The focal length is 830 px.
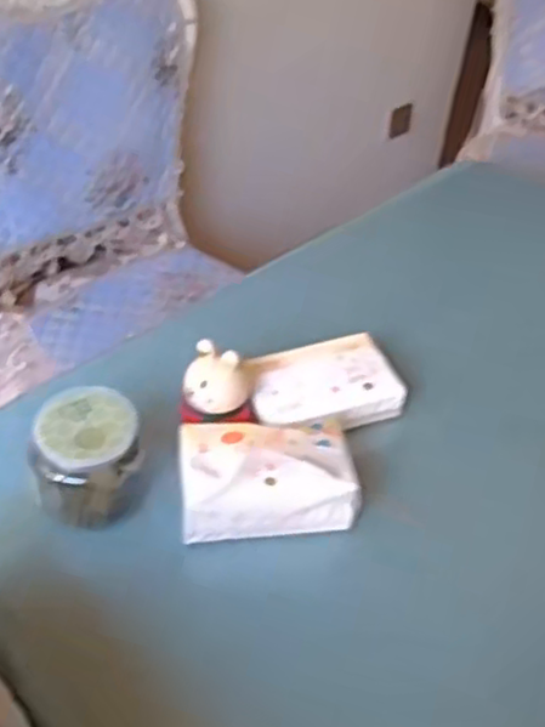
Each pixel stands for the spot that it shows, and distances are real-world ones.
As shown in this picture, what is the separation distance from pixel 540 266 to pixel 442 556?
333mm

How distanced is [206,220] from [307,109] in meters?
0.365

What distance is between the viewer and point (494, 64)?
2020mm

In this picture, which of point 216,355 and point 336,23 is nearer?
point 216,355

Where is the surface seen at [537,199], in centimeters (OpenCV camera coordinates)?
(29.4, -18.2, 91.4)

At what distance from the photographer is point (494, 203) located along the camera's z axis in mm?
937

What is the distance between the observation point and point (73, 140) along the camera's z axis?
1.381m

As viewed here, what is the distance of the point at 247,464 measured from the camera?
0.761 metres

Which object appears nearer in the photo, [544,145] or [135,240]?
[135,240]

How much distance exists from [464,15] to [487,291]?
5.024 feet

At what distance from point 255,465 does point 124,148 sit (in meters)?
0.873

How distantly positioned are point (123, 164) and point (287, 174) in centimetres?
66.9

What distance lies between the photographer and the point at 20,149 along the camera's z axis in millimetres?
1322

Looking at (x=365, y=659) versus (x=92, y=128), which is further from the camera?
(x=92, y=128)

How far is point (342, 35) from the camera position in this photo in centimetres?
192.3

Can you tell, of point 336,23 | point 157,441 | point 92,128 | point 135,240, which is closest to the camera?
point 157,441

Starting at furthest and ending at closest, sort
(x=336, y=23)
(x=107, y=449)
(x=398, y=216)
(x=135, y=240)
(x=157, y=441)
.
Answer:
(x=336, y=23) → (x=135, y=240) → (x=398, y=216) → (x=157, y=441) → (x=107, y=449)

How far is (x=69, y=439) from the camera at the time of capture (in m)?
0.736

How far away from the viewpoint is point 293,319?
1.023m

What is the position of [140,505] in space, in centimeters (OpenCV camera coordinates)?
(-12.7, 13.6, 80.9)

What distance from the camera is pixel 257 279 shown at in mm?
1051

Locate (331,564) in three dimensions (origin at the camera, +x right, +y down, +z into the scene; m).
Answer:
(0.064, 0.217, 0.909)

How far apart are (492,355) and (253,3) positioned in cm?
108.8
